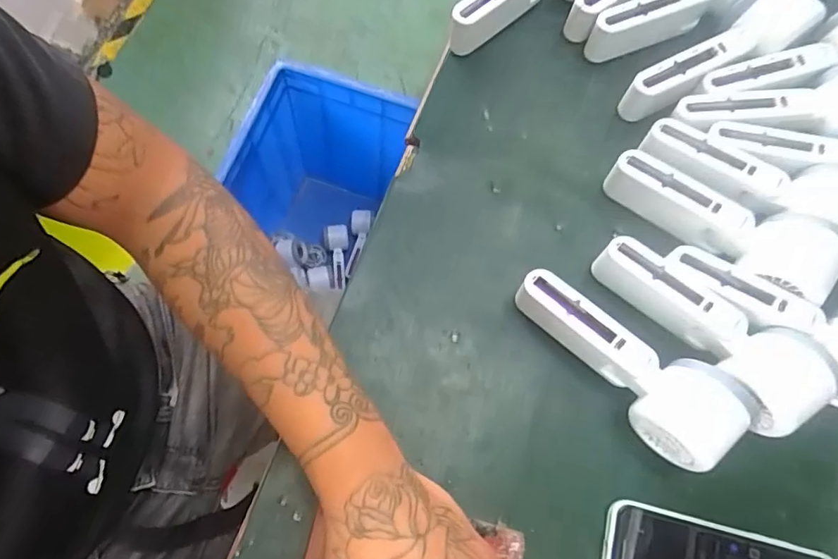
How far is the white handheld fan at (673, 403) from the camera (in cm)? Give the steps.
Edges: (515, 296), (747, 433)
Real size ≈ 18.8 cm
Apparent size = √((747 - 515)² + (433 - 296)²) = 269 px
Focal length ≈ 510 px
Depth = focal length · real size / apparent size = 510 · 18.8 / 269 = 35.6 cm
